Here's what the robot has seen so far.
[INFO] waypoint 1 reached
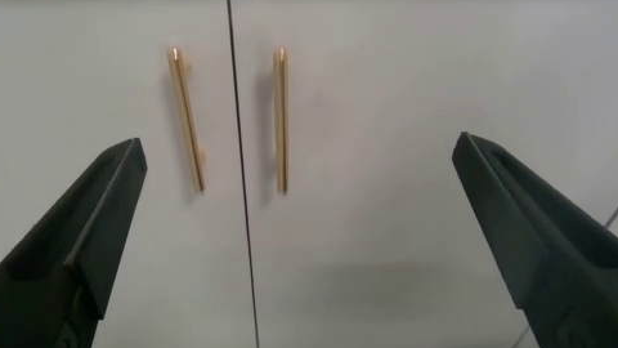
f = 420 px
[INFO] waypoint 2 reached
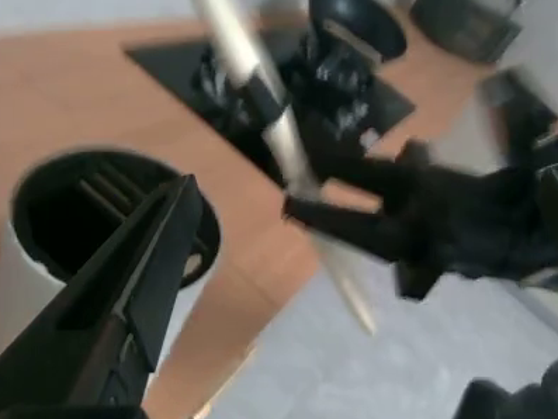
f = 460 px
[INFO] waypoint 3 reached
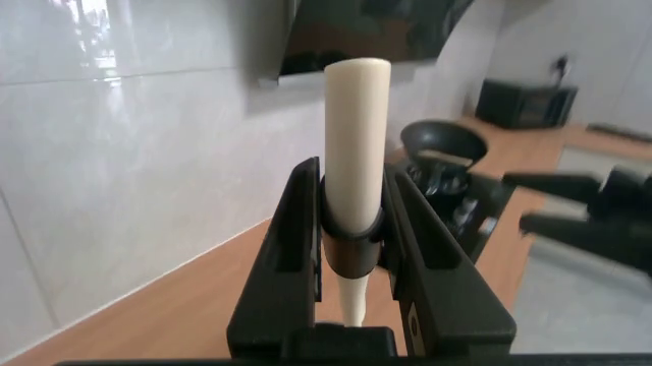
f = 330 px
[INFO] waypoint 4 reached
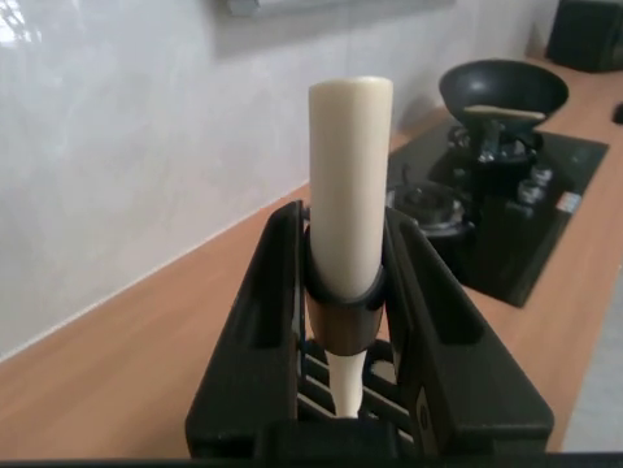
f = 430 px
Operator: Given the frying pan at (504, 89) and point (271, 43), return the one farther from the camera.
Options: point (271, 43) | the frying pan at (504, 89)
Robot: the frying pan at (504, 89)
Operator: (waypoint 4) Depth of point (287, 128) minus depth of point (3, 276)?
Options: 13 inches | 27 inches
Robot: 13 inches
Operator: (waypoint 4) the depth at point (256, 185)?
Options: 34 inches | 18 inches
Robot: 34 inches
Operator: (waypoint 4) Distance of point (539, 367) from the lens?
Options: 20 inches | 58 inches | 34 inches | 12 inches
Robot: 20 inches
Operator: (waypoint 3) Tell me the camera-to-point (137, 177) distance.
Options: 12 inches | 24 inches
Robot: 24 inches
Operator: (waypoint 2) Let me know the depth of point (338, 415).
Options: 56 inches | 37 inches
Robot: 56 inches
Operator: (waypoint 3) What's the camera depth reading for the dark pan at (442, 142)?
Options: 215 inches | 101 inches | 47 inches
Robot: 47 inches
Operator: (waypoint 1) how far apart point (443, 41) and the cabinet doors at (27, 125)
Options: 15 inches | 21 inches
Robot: 15 inches
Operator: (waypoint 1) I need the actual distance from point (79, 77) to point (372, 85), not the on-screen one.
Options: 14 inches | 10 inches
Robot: 10 inches
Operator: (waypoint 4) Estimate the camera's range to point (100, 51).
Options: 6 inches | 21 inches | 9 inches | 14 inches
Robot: 21 inches
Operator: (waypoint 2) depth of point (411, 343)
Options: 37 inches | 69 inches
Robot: 69 inches
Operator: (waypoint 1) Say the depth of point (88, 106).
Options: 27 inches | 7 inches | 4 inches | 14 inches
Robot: 14 inches
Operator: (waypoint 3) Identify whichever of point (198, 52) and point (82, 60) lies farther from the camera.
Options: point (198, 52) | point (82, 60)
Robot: point (198, 52)
